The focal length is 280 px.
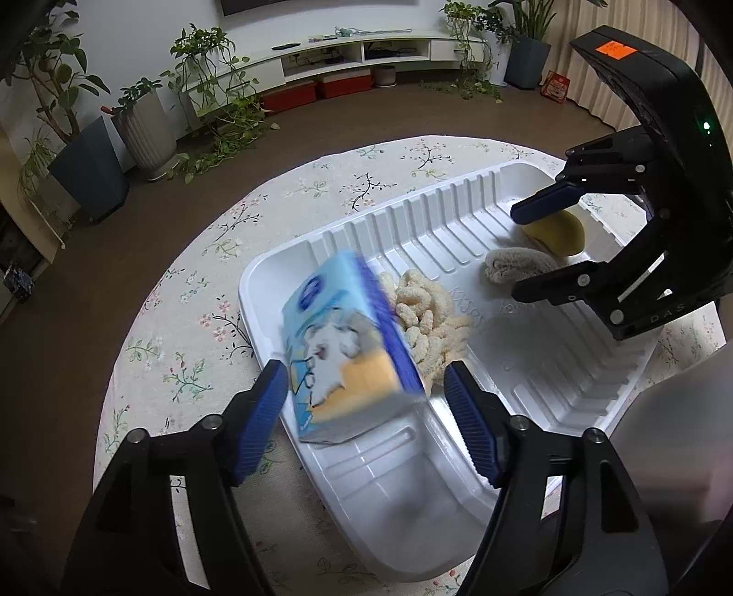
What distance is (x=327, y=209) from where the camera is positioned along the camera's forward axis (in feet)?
0.76

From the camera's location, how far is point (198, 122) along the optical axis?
121.5 cm

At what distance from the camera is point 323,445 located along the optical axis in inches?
4.60

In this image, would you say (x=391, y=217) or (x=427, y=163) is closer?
(x=391, y=217)

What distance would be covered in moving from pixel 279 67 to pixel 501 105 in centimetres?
141.0

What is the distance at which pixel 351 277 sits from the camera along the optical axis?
13.3 centimetres

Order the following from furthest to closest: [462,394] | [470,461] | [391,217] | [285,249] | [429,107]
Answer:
[429,107] > [391,217] > [285,249] > [470,461] > [462,394]

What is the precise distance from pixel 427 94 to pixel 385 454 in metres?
1.96

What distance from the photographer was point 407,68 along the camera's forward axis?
156.9cm

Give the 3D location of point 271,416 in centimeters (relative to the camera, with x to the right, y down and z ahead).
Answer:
(-3.4, 4.5, 9.3)

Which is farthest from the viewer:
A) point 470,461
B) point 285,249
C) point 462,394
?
point 285,249

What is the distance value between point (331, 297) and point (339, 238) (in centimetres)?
6.4

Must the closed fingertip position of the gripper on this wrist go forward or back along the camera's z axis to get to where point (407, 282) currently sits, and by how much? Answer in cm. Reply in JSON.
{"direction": "forward", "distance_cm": 2.4}

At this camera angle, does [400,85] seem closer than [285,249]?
No

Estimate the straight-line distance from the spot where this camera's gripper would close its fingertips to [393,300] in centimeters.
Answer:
3.8

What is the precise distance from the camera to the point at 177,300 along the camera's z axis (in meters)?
0.19

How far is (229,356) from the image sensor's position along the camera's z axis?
164mm

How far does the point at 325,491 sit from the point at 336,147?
49.50 inches

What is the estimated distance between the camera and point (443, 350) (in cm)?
13.3

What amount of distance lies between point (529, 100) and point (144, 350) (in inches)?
100.40

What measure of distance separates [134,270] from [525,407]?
124.9cm

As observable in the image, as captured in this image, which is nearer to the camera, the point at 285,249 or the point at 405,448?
the point at 405,448

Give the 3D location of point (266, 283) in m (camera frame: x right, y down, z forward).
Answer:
(-0.059, -0.006, 0.166)

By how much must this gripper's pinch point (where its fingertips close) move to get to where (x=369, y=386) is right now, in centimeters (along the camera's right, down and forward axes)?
(0.2, 0.0, -3.0)

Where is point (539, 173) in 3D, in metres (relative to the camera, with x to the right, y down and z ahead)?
(0.165, -0.112, 0.213)

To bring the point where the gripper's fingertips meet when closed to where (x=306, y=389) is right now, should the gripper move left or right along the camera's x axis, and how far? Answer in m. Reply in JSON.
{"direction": "left", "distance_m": 0.024}

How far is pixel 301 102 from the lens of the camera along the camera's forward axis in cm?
141.3
